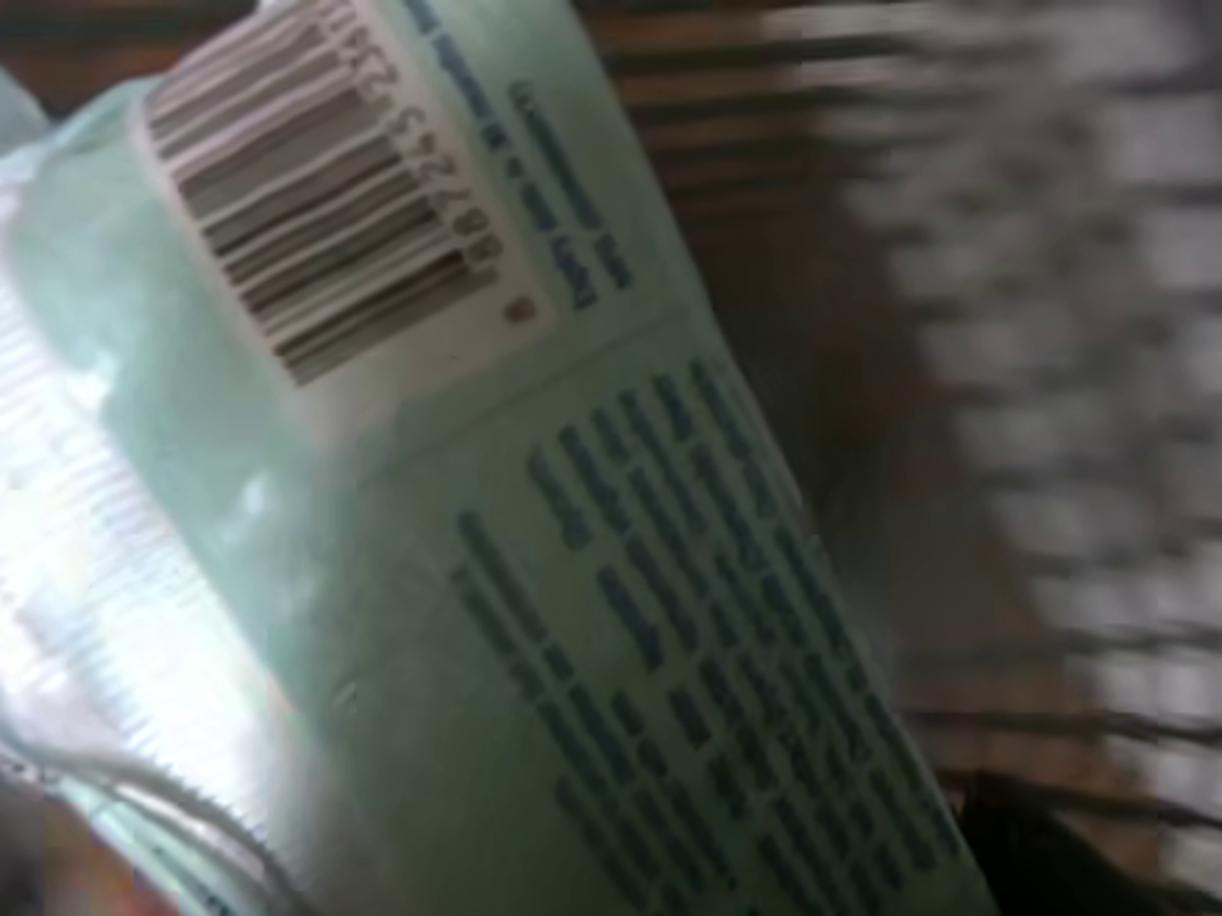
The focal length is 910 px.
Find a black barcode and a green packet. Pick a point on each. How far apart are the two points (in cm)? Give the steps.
Black barcode: at (327, 224), depth ≈ 6.2 cm
Green packet: at (327, 552), depth ≈ 6.2 cm
Difference in the image plane ≈ 2.3 cm
Depth difference = 6.2 - 6.2 = 0.0 cm
Total distance = √(difference in the image plane² + depth difference²) = √(2.3² + 0.0²) = 2.3 cm
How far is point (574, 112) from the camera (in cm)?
6.5
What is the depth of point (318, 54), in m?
0.062
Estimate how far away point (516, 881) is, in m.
0.064
